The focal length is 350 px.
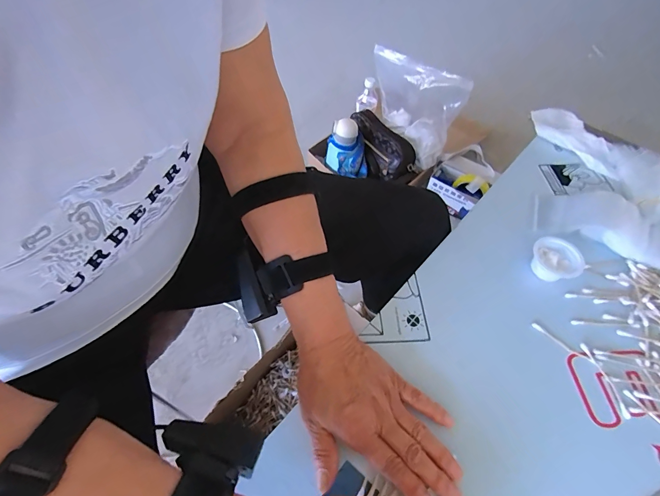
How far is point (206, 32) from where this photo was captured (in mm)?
195

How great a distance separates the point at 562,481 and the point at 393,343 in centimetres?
17.9

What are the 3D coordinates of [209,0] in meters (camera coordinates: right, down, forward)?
(-0.064, -0.132, 0.187)

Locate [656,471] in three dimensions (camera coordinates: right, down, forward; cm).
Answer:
(28.6, 19.5, 30.7)

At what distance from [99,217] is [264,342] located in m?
0.681

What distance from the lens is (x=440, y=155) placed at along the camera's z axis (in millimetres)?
1060

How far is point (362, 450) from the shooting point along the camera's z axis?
0.951 feet

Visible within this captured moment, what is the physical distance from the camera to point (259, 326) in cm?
84.4

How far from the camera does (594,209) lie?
451 mm

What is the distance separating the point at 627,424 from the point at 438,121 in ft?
2.795

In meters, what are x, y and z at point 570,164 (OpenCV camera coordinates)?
(0.364, -0.125, 0.529)

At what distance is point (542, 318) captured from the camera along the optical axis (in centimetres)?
38.4

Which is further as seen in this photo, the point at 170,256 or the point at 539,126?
the point at 539,126

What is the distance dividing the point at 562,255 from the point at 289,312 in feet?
1.055

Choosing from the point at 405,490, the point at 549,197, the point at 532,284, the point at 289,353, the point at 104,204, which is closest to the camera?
the point at 104,204

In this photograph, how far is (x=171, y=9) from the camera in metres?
0.178

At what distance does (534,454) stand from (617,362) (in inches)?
5.39

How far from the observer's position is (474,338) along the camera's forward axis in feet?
1.235

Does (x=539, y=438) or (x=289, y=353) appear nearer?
(x=539, y=438)

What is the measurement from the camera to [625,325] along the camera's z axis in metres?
0.380

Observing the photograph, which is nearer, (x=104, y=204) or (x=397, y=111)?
(x=104, y=204)

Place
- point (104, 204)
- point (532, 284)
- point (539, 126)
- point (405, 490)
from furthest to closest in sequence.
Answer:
point (539, 126), point (532, 284), point (405, 490), point (104, 204)

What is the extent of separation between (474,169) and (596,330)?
78.7 cm
